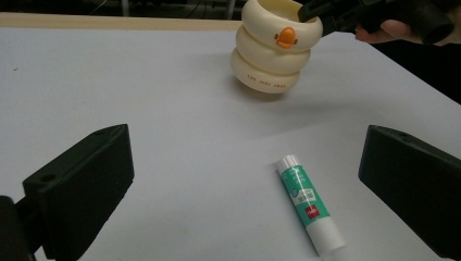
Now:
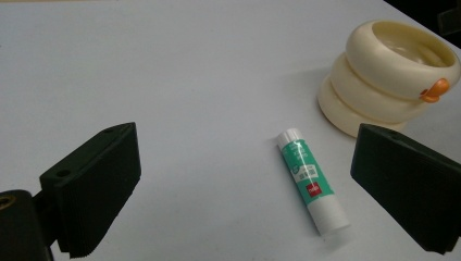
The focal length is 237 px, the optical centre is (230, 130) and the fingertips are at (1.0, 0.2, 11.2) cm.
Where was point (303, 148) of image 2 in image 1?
[301, 173]
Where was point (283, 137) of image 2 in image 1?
[282, 163]
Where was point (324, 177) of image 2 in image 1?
[321, 201]
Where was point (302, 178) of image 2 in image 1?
[301, 201]
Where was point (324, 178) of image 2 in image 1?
[321, 202]
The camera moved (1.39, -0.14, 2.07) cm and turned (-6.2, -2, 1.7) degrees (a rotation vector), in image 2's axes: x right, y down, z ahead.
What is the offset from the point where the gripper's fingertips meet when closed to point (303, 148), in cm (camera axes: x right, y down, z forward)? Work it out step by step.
In image 1: (301, 173)
Lens distortion: small
With the camera's turn undone = (301, 173) rotated by (6.2, 2, -1.7) degrees = (310, 145)
Parallax in x = 310 − 303 = 7 px, too small to triangulate
Depth ≈ 22.0 cm
Right of the camera = (x − centre x) × depth / focal length = (303 − 230) × 22.0 / 237 = 6.8 cm
Down from the camera = (y − centre y) × depth / focal length = (148 − 130) × 22.0 / 237 = 1.7 cm
Offset = (right, down, depth) − fingertips = (6.8, 1.7, 22.0) − (1.0, 0.2, 11.2) = (5.8, 1.5, 10.8) cm
If I closed now, would that point be between the fingertips? no
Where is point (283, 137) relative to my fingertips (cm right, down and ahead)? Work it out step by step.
In image 1: (282, 163)
Lens distortion: small
With the camera's turn undone = (282, 163) rotated by (6.2, 2, -1.7) degrees = (291, 136)
Parallax in x = 291 − 283 = 8 px, too small to triangulate
Depth ≈ 23.3 cm
Right of the camera = (x − centre x) × depth / focal length = (283 − 230) × 23.3 / 237 = 5.2 cm
Down from the camera = (y − centre y) × depth / focal length = (137 − 130) × 23.3 / 237 = 0.7 cm
Offset = (right, down, depth) − fingertips = (5.2, 0.7, 23.3) − (1.0, 0.2, 11.2) = (4.2, 0.5, 12.1) cm
If I closed now, would that point be between the fingertips? no
